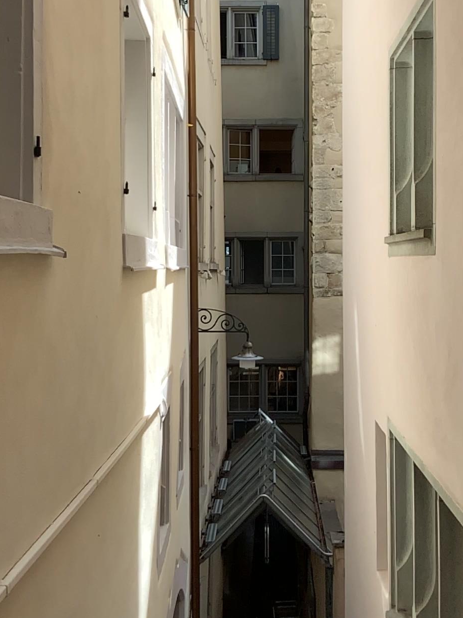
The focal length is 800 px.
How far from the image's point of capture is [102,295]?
3447mm

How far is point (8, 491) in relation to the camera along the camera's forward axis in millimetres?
2363

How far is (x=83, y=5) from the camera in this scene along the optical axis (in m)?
3.04

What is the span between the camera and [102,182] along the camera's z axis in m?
3.35

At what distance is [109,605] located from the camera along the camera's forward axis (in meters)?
3.95

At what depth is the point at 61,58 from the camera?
2.85 meters

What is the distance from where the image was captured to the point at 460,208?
3.55 meters

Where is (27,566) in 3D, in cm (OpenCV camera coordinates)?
(-61, 77, 250)

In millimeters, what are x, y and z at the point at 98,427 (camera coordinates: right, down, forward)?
(-559, 497, 3479)

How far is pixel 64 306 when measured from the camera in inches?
115

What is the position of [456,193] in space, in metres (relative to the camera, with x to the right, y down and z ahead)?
(1.03, -0.53, 3.61)

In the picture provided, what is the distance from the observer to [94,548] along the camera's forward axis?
11.9ft
